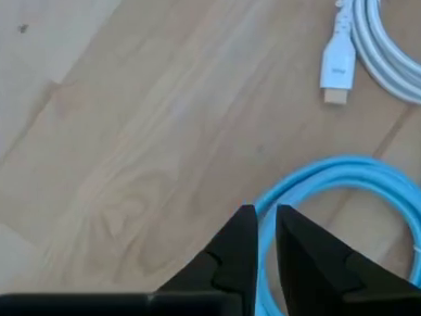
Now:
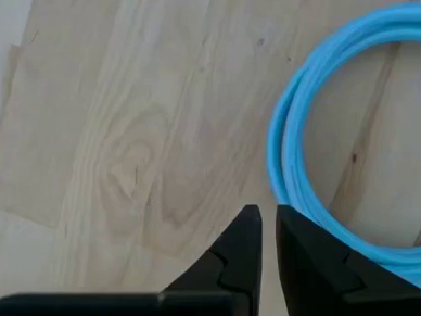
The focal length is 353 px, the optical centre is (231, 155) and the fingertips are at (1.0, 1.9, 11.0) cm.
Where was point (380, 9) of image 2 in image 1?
[348, 154]
